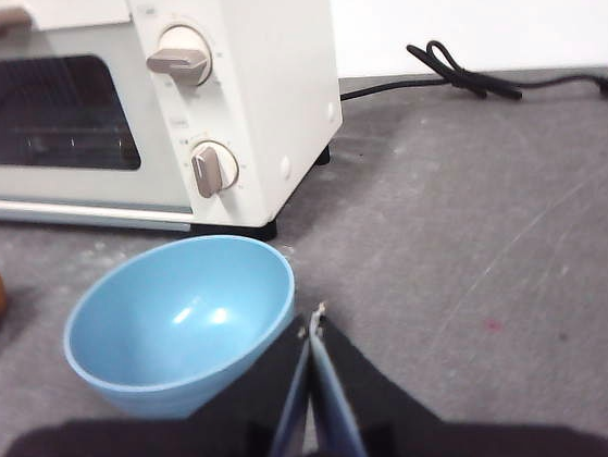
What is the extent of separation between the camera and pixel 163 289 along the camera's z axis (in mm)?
316

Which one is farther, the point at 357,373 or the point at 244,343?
the point at 244,343

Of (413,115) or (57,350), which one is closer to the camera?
(57,350)

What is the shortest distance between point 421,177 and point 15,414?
1.187ft

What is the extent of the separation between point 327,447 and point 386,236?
29.1cm

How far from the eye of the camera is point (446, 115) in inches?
22.71

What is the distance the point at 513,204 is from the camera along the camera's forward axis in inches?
15.62

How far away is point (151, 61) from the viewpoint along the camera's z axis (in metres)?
0.30

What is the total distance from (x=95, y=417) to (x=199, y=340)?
0.07 meters

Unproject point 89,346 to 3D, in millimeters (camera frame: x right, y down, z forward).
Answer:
(-115, 63, 265)

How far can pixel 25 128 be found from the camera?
0.40m

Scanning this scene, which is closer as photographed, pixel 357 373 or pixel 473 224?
pixel 357 373

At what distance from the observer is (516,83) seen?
0.59 m

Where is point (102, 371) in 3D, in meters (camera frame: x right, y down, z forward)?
(-0.106, 0.075, 0.260)

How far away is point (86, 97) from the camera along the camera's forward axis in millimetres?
359

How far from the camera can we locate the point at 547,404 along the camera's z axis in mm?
241

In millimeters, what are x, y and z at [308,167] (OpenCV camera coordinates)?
(4, -55, 434)

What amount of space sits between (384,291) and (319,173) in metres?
0.20

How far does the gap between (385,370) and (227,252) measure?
12.1 centimetres

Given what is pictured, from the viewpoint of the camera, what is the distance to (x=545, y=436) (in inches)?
2.22

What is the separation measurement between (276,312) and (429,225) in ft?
0.52

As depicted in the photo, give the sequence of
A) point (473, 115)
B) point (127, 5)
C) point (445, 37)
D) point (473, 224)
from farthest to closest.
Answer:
1. point (445, 37)
2. point (473, 115)
3. point (473, 224)
4. point (127, 5)

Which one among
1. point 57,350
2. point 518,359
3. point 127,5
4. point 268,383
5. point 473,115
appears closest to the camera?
point 268,383
